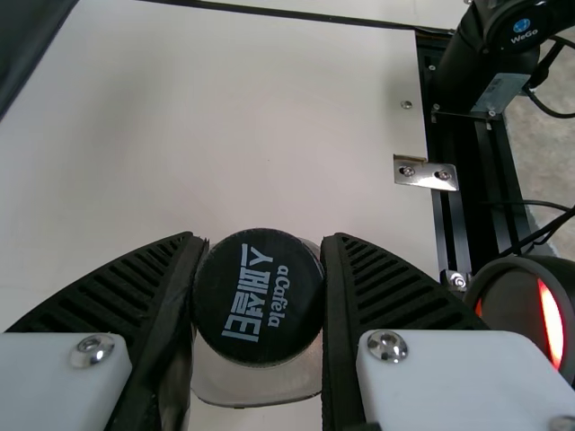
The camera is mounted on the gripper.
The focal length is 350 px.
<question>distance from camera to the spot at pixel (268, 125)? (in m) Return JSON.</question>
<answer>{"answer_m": 0.398}</answer>
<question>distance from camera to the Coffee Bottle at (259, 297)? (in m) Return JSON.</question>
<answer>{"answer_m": 0.099}</answer>
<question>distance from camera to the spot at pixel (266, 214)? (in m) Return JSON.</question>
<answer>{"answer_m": 0.347}</answer>
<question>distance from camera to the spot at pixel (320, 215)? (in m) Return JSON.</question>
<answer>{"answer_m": 0.350}</answer>
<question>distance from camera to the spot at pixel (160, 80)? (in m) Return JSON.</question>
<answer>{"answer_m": 0.418}</answer>
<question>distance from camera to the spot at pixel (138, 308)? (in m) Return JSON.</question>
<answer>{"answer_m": 0.088}</answer>
